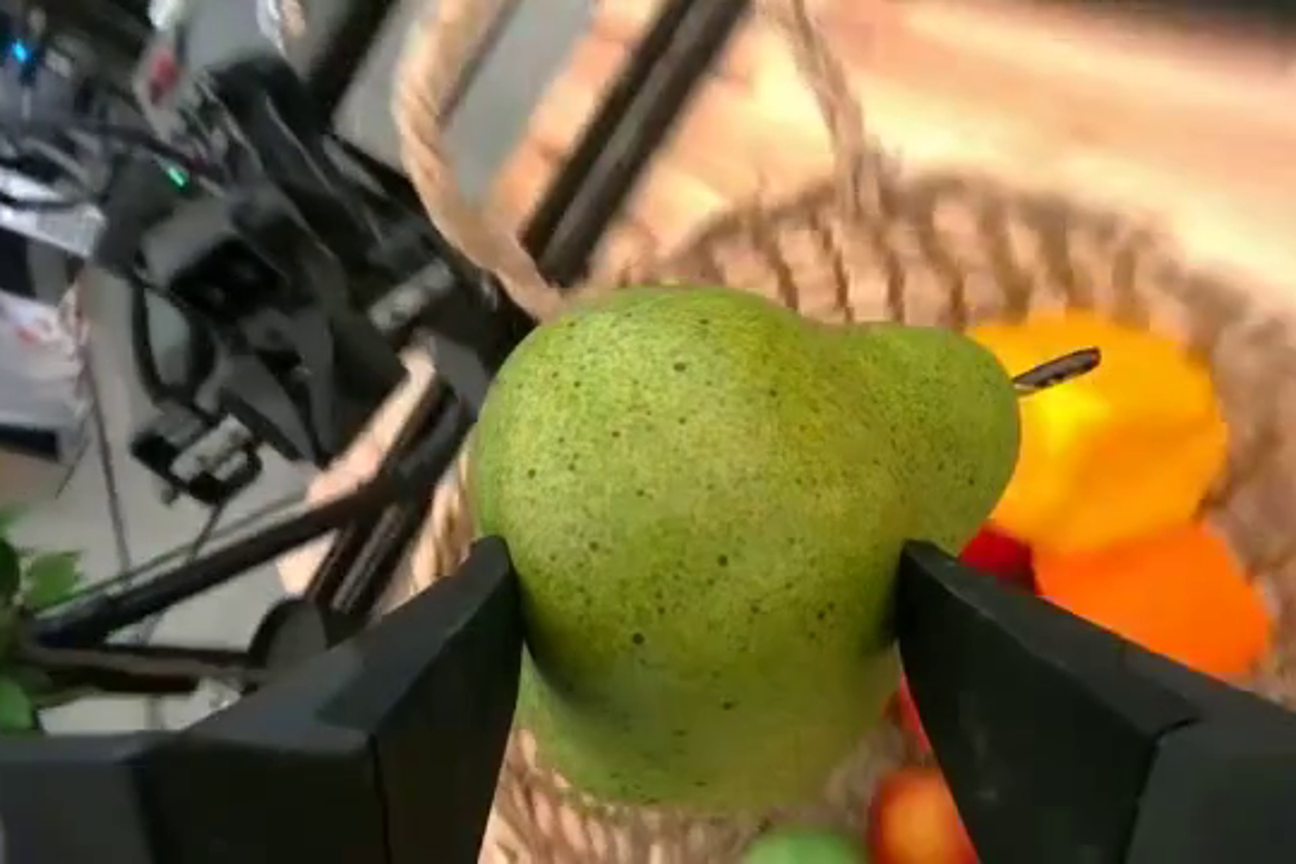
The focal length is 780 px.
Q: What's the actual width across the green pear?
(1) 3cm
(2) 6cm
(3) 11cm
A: 2
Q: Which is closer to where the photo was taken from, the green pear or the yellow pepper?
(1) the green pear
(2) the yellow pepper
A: 1
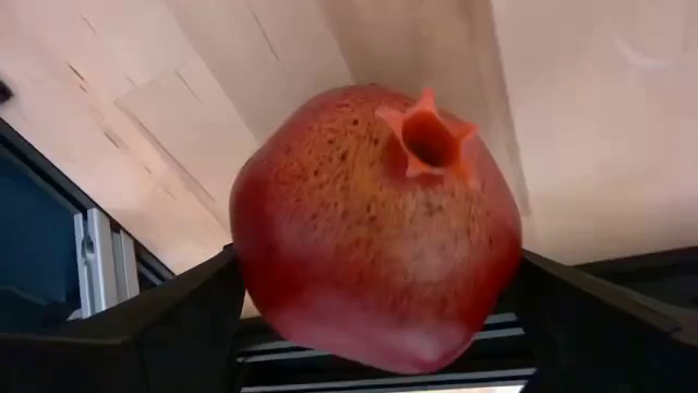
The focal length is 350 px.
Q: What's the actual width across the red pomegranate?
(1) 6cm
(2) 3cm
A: 1
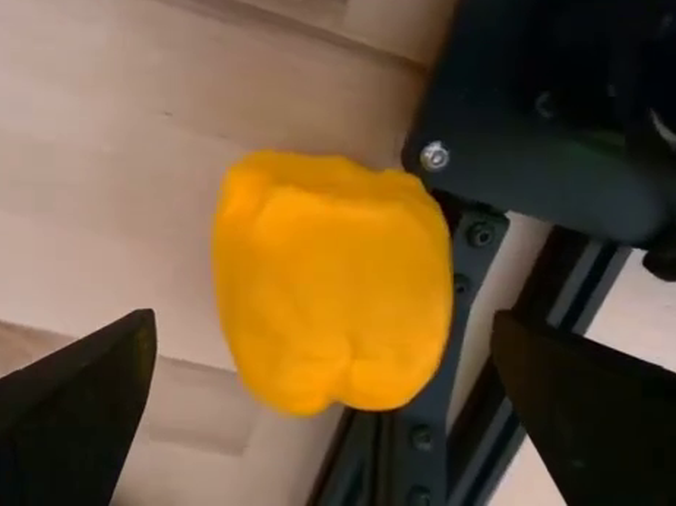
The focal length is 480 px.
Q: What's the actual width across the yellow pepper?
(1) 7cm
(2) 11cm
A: 1
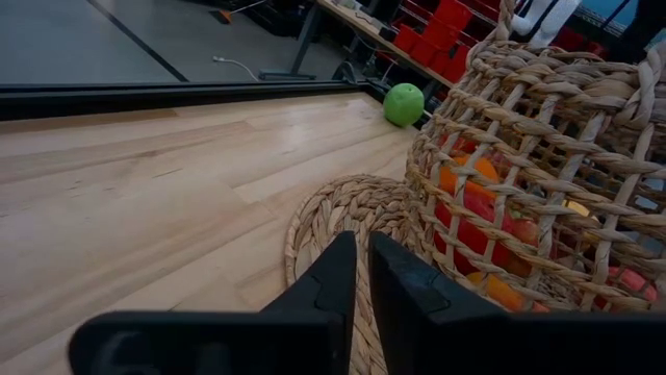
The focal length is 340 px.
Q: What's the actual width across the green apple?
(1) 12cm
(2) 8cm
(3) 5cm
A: 2
